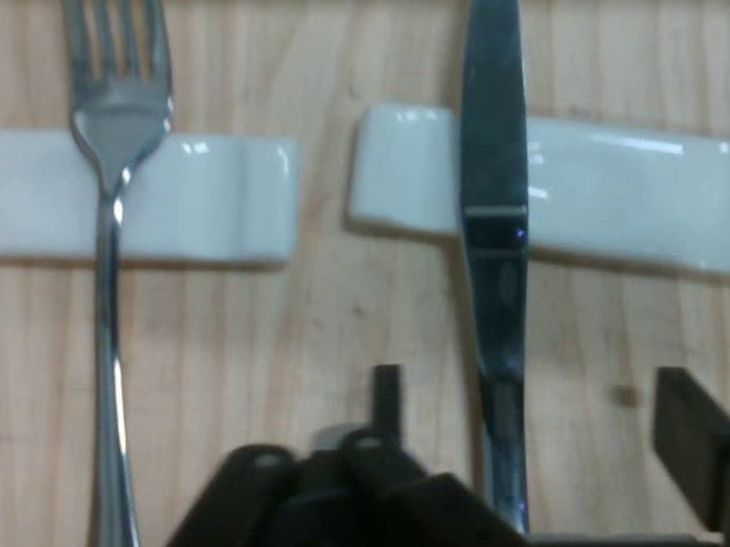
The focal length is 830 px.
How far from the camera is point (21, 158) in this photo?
0.773 feet

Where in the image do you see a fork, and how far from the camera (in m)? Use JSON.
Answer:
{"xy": [112, 129], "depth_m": 0.232}

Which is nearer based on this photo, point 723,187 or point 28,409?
point 723,187

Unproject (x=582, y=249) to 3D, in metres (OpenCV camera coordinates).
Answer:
(0.059, -0.007, 0.225)

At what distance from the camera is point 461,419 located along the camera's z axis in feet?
0.757

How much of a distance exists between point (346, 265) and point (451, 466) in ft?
0.205

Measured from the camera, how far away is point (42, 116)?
0.242 metres

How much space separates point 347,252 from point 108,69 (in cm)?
8.3

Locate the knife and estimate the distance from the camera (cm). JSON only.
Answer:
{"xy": [494, 184], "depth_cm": 22.2}

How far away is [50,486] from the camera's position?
0.240m

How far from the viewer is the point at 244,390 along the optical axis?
9.28 inches

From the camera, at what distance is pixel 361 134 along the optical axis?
0.758ft

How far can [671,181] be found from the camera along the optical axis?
0.727ft

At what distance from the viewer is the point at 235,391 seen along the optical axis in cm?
23.6

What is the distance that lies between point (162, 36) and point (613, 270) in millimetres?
140

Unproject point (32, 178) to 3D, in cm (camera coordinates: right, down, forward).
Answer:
(-9.2, -2.6, 23.5)

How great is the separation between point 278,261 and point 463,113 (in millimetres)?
65
